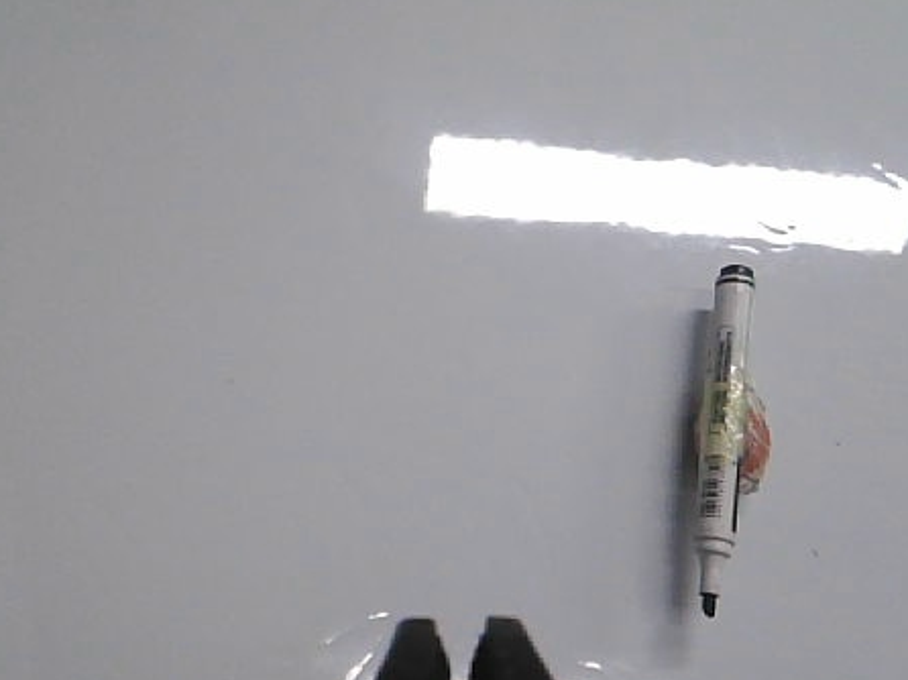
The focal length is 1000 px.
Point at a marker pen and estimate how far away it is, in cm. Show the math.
Position in the image: (721, 424)
Opposite edges: (705, 613), (736, 264)
Span in the image = √((736 - 705)² + (613 - 264)²) = 350 px
Physical span ≈ 13.3 cm
Distance = focal length × physical span / span in the image = 1000 × 13.3 / 350 = 38.0 cm
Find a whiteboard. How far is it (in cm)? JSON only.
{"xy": [184, 410], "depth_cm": 36.2}
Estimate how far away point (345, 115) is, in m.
0.41
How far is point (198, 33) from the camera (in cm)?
41.8
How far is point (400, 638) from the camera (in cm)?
10.4
